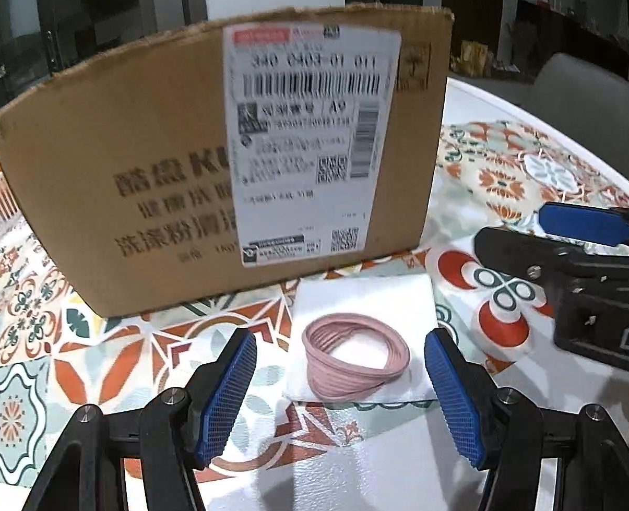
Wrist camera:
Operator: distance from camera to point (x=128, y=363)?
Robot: 6.5 inches.
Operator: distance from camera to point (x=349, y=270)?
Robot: 8.1 inches.
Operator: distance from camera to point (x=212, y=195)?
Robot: 5.7 inches.
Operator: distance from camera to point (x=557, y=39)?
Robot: 73.1 inches.
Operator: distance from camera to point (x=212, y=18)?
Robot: 38.8 inches.
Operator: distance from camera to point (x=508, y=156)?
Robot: 12.2 inches.
